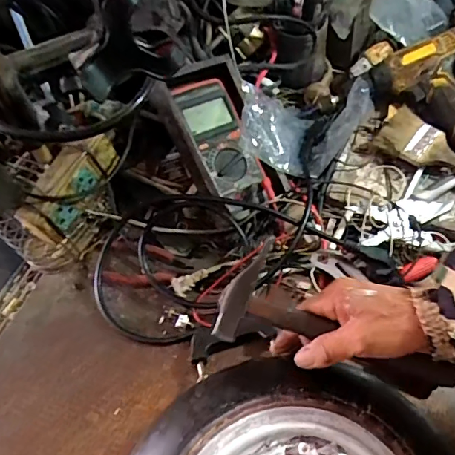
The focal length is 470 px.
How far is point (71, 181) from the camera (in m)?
0.525
